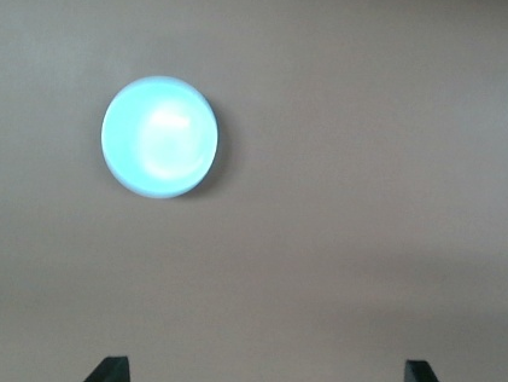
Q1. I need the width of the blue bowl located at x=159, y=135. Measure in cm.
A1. 12.5 cm

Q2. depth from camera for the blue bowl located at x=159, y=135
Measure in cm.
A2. 52.4 cm

